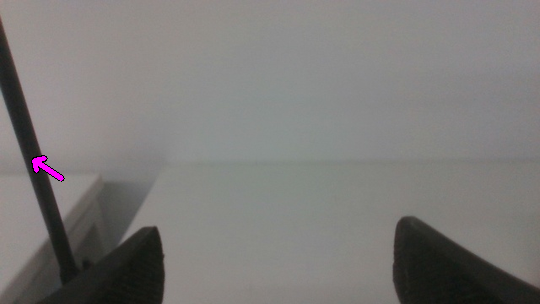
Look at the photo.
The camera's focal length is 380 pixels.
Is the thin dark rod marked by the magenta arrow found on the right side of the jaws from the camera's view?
No
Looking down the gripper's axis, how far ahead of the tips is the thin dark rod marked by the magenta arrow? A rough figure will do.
11 in
